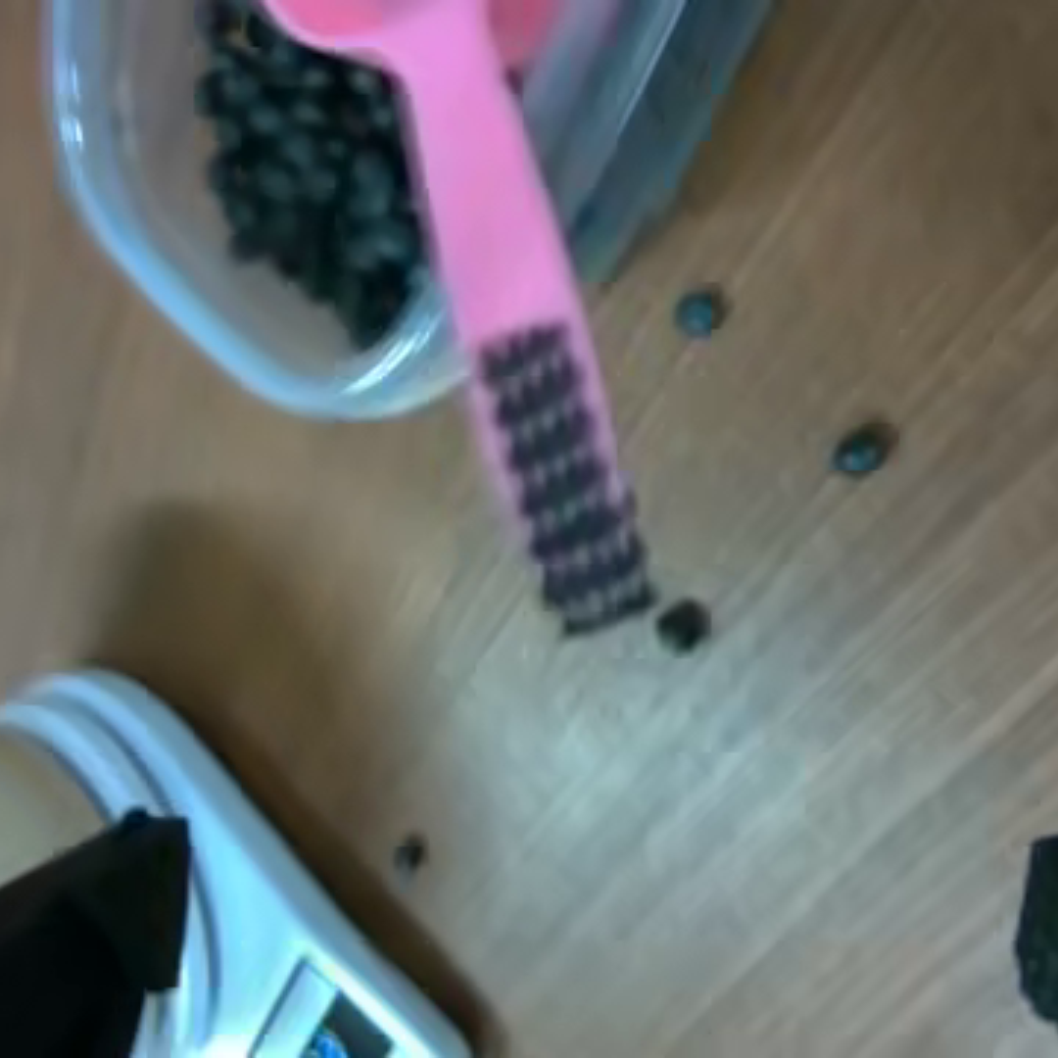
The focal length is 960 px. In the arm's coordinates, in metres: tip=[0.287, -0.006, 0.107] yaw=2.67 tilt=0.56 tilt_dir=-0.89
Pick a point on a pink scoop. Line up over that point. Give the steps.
Pink scoop: pixel (486, 204)
Where the gripper would land: (897, 596)
Error right in the image ≈ -0.037 m
Error up in the image ≈ 0.069 m
Image right, in the arm's axes = (cos(yaw), sin(yaw)) = (cos(2.67), sin(2.67)) = (-0.891, 0.454)
Image up, in the arm's axes = (-sin(yaw), cos(yaw)) = (-0.454, -0.891)
Move = error right × image right + error up × image up = -0.037 × (-0.891, 0.454) + 0.069 × (-0.454, -0.891) = (0.002, -0.078) m
Goal = tip + move = (0.287, -0.006) + (0.002, -0.078) = (0.289, -0.084) m
Length of the move = √(0.002² + (-0.078)²) = 0.078 m
Lined up before moving (within 0.02 m)? 0.078 ≥ 0.02, so no
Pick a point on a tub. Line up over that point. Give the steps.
Tub: pixel (312, 336)
Where the gripper would land: (897, 596)
Error right in the image ≈ -0.097 m
Error up in the image ≈ 0.051 m
Image right, in the arm's axes = (cos(yaw), sin(yaw)) = (cos(2.67), sin(2.67)) = (-0.891, 0.454)
Image up, in the arm's axes = (-sin(yaw), cos(yaw)) = (-0.454, -0.891)
Move = error right × image right + error up × image up = -0.097 × (-0.891, 0.454) + 0.051 × (-0.454, -0.891) = (0.063, -0.089) m
Goal = tip + move = (0.287, -0.006) + (0.063, -0.089) = (0.350, -0.095) m
Length of the move = √(0.063² + (-0.089)²) = 0.109 m
Lined up before moving (within 0.02 m)? 0.109 ≥ 0.02, so no
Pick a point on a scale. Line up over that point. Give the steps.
Scale: pixel (221, 853)
Where the gripper would land: (897, 596)
Error right in the image ≈ -0.196 m
Error up in the image ≈ -0.109 m
Image right, in the arm's axes = (cos(yaw), sin(yaw)) = (cos(2.67), sin(2.67)) = (-0.891, 0.454)
Image up, in the arm's axes = (-sin(yaw), cos(yaw)) = (-0.454, -0.891)
Move = error right × image right + error up × image up = -0.196 × (-0.891, 0.454) + (-0.109) × (-0.454, -0.891) = (0.224, 0.008) m
Goal = tip + move = (0.287, -0.006) + (0.224, 0.008) = (0.511, 0.002) m
Length of the move = √(0.224² + 0.008²) = 0.224 m
Lined up before moving (within 0.02 m)? 0.224 ≥ 0.02, so no
